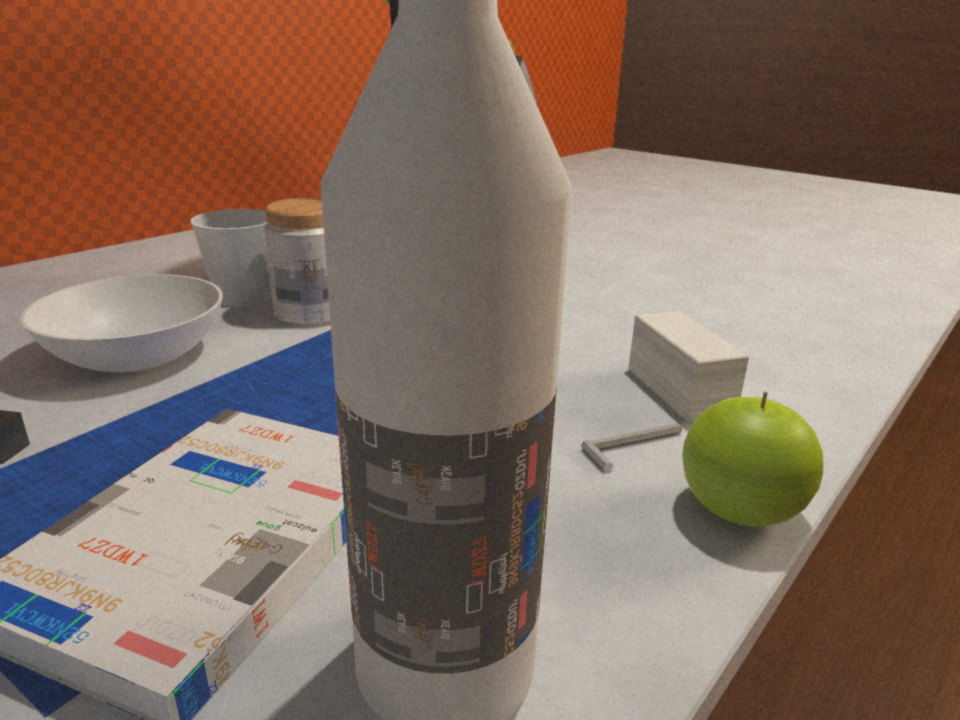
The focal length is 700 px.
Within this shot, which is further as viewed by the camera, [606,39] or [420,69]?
[606,39]

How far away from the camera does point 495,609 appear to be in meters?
0.28

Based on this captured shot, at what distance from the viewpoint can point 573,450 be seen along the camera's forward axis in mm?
522

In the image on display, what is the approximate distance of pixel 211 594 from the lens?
34.9 centimetres

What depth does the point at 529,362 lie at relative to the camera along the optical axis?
0.24 m

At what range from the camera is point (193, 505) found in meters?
0.41

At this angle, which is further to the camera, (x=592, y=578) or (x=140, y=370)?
(x=140, y=370)

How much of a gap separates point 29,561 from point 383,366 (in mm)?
263

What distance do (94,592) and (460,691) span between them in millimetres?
192

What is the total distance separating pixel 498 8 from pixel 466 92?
4.426 feet

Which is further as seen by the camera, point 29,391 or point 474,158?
point 29,391

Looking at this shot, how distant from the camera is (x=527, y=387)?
0.809 feet

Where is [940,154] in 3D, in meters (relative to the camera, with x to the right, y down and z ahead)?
(2.200, -0.982, 3.354)

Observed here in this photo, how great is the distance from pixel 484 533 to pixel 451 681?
3.00 inches

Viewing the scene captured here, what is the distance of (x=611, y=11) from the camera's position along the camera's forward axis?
1.71m

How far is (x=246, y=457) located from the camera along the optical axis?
46.0 centimetres

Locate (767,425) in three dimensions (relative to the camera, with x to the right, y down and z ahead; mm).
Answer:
(169, 39, 414)

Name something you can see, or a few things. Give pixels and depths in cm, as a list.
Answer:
- block [685, 362]: 55.5 cm
- jar [297, 261]: 68.7 cm
